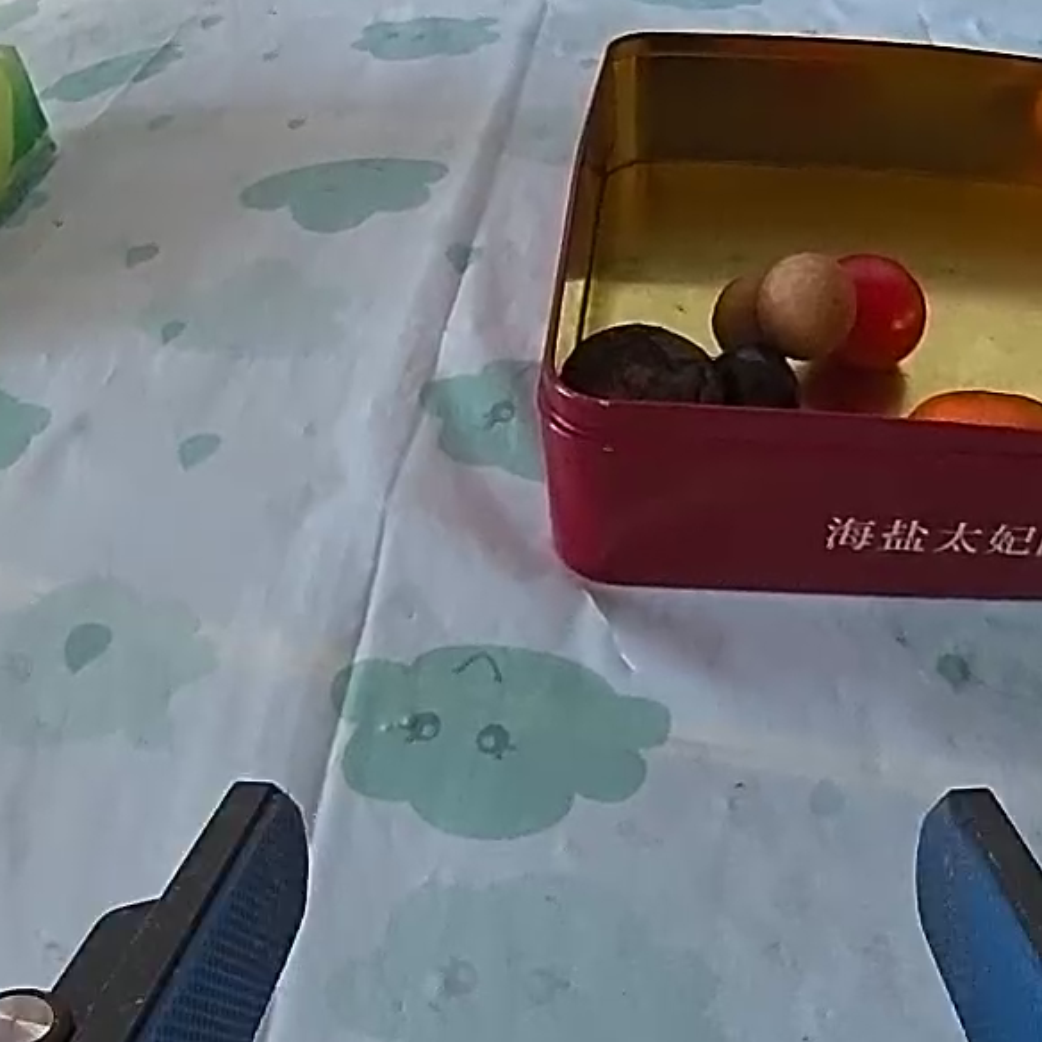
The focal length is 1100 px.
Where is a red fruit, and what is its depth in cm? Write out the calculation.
Location: (893, 313)
Opposite edges: (877, 369), (886, 257)
Size in the image = sqrt((886 - 877)**2 + (369 - 257)**2) = 112 px
Physical size ~ 2.9 cm
Distance from the camera = focal length * physical size / size in the image = 1100 * 2.9 / 112 = 28.5 cm
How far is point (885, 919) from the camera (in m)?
0.19
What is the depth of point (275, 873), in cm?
10.4
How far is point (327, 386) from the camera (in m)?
0.29
